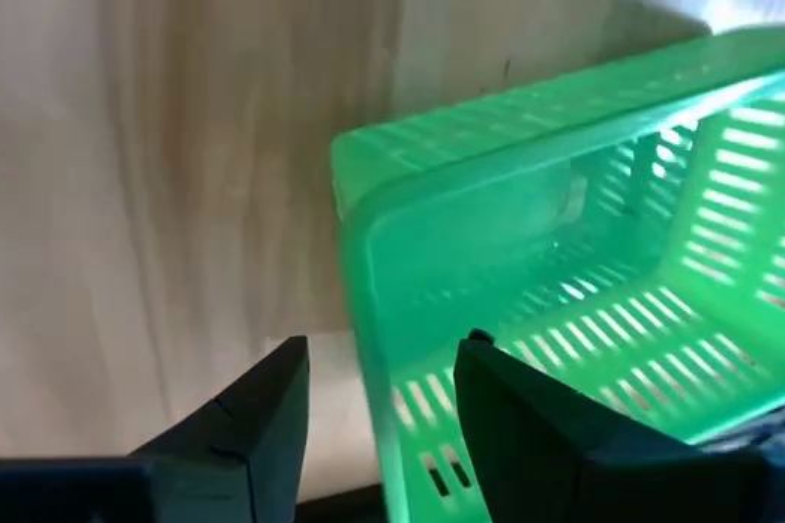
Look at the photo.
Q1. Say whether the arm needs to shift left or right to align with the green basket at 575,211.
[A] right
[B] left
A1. [A]

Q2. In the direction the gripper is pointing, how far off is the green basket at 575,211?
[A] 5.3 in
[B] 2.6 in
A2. [B]

